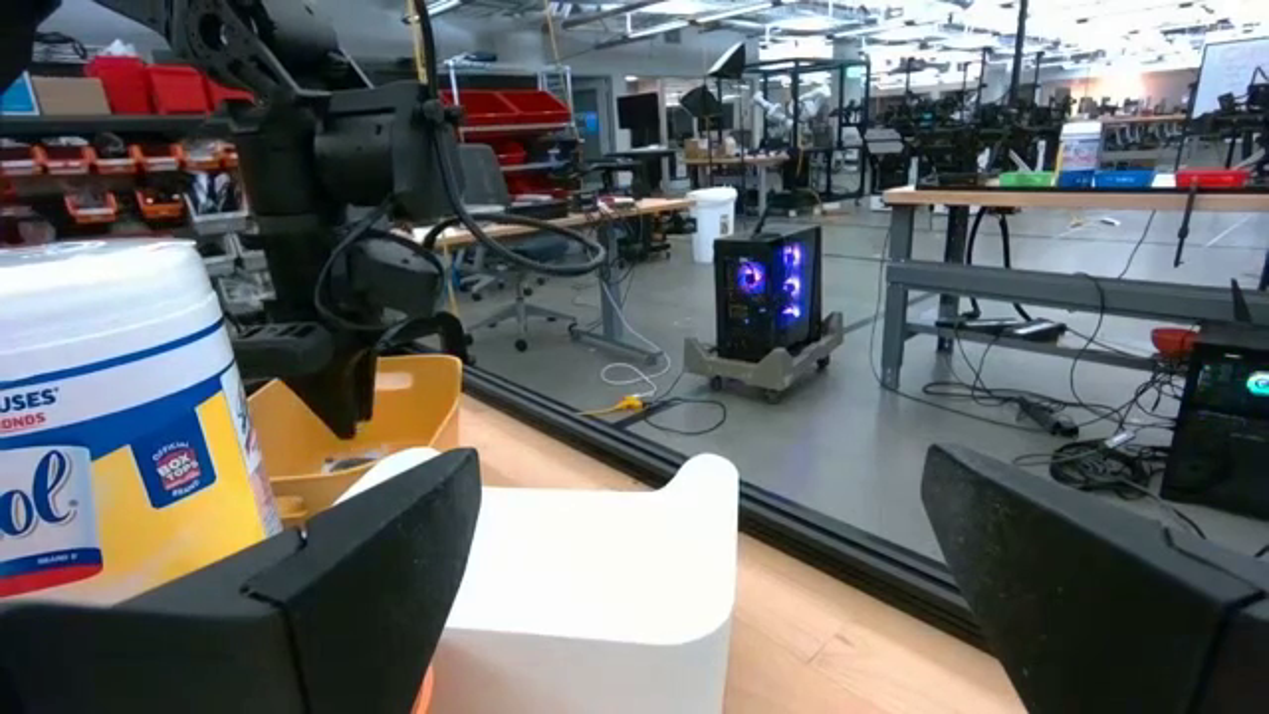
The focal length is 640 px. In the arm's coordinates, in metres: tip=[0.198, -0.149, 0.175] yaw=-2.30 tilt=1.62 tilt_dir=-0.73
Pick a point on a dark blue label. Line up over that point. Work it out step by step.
Dark blue label: pixel (169, 453)
Going straight down, the gripper lands: below the image
Gap right in the image: about -0.134 m
Gap up in the image: about 0.051 m
Image right, in the arm's axes = (cos(yaw), sin(yaw)) = (cos(-2.30), sin(-2.30)) = (-0.666, -0.746)
Image up, in the arm's axes = (-sin(yaw), cos(yaw)) = (0.746, -0.666)
Move = gap right * image right + gap up * image up = -0.134 * (-0.666, -0.746) + 0.051 * (0.746, -0.666) = (0.127, 0.066) m
Goal = tip + move = (0.198, -0.149) + (0.127, 0.066) = (0.325, -0.083) m
Length of the move = sqrt(0.127^2 + 0.066^2) = 0.143 m
Already lined up (within 0.02 m)? 0.143 >= 0.02, so no
